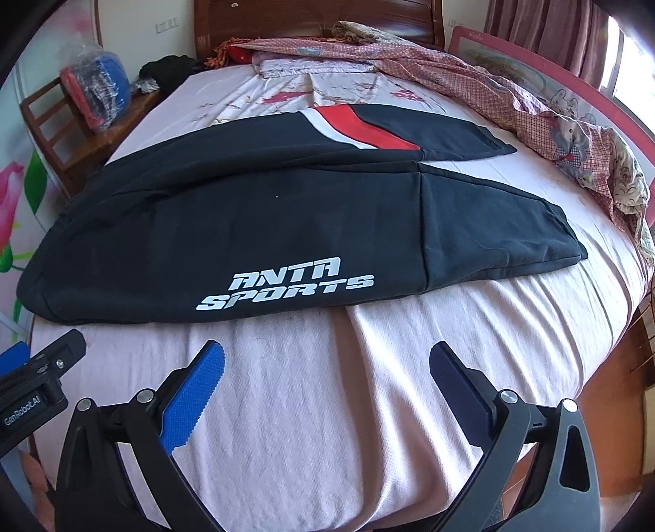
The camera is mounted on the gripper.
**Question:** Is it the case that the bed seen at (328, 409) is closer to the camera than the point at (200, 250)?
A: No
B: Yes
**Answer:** B: Yes

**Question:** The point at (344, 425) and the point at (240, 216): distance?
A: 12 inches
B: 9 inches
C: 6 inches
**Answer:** B: 9 inches

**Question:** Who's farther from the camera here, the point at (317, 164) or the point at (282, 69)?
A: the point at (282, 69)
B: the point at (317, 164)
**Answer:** A: the point at (282, 69)

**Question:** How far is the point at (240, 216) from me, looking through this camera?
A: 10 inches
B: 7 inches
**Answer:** A: 10 inches

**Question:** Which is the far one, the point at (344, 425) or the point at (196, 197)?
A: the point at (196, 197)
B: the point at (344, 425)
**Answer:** A: the point at (196, 197)

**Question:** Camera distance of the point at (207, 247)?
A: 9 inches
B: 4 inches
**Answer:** A: 9 inches

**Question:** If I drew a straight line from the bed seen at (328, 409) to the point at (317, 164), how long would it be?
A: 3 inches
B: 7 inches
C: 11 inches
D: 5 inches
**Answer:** C: 11 inches

